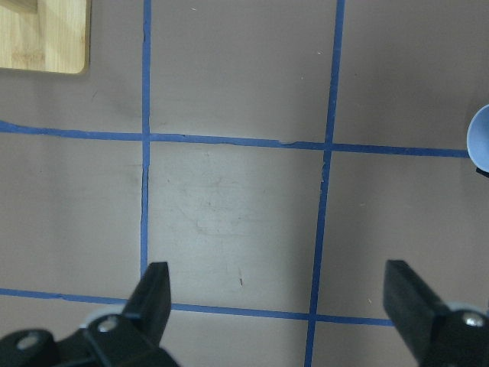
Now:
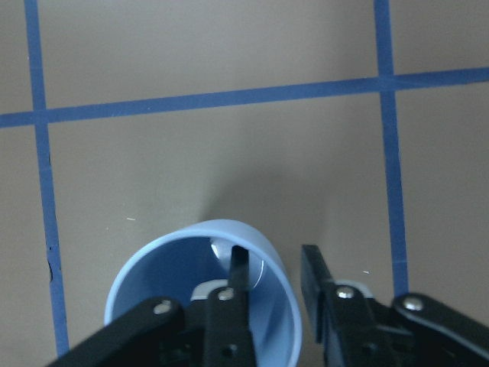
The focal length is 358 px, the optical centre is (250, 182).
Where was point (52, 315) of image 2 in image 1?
[142, 61]
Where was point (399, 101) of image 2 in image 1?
out of view
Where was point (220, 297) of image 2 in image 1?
on the gripper
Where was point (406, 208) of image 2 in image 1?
[345, 20]
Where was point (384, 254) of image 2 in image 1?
[330, 45]
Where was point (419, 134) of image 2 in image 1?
out of view
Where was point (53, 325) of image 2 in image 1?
[142, 67]
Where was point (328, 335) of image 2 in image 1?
on the gripper
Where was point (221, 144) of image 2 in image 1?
out of view
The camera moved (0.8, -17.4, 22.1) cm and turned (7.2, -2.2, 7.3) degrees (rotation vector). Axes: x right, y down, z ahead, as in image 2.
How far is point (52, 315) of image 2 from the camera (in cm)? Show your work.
In image 1: (142, 61)
Lens distortion: small
Corrected for the turn = (142, 61) rotated by (-7.2, 2.2, -7.3) degrees = (149, 123)
Shift in y = 123 - 315 = -192 px
Pixels from centre = 123 - 182 = -59 px
Depth = (focal length * move down - pixels from centre * move ahead) / shift = (358 * (-17.4) - (-59) * 22.1) / (-192) = (-6229.2 - (-1303.9)) / (-192) = -4925.3 / (-192) = 25.7 cm
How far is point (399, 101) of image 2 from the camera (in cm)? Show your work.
In image 1: out of view, so can't triangulate
Depth by eye: about 23.3 cm
